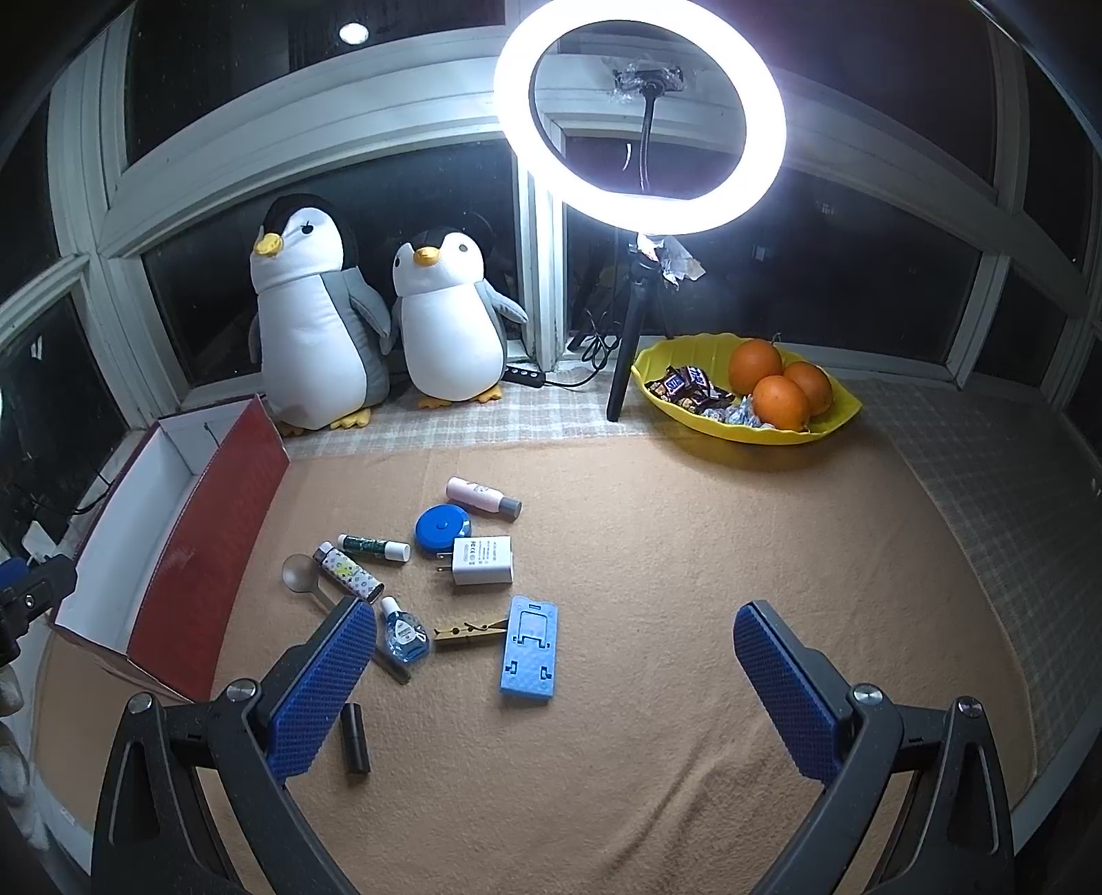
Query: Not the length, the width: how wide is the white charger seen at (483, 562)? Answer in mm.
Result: 49
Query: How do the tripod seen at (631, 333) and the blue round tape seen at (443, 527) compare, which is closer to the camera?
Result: blue round tape
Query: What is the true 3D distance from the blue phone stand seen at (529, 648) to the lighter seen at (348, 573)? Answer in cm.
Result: 17.0
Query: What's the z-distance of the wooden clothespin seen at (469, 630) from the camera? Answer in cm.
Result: 29.8
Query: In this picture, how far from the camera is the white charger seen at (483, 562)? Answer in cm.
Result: 32.9
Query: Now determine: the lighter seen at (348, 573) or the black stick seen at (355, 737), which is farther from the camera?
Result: lighter
